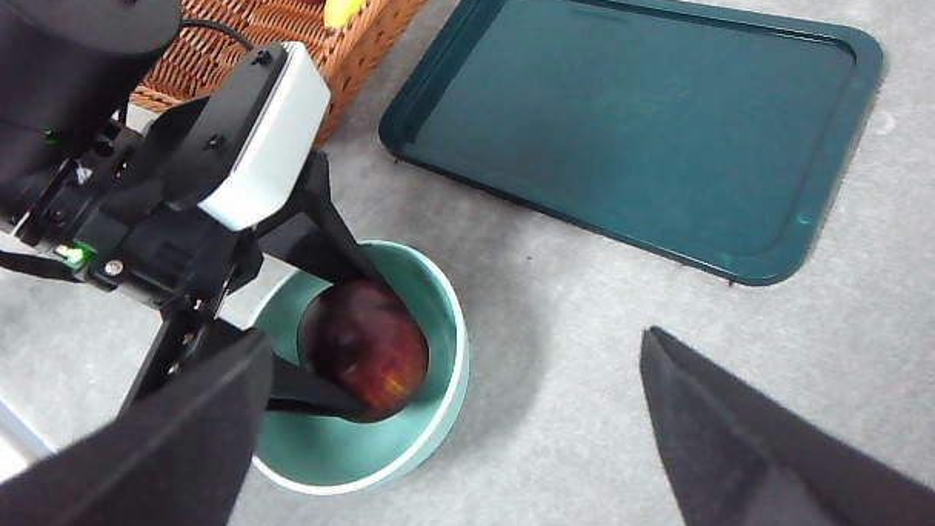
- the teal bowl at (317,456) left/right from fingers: Left 6.3 centimetres.
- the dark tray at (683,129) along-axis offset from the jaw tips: 27.0 centimetres.
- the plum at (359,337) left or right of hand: Left.
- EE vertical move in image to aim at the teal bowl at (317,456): Down.
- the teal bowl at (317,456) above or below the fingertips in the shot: Below.
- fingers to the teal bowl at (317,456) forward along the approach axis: 14.6 centimetres.
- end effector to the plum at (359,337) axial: 14.5 centimetres.
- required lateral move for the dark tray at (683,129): Right.
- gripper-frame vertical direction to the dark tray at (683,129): Down.
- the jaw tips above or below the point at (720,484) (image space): Above.
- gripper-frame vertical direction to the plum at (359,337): Down.
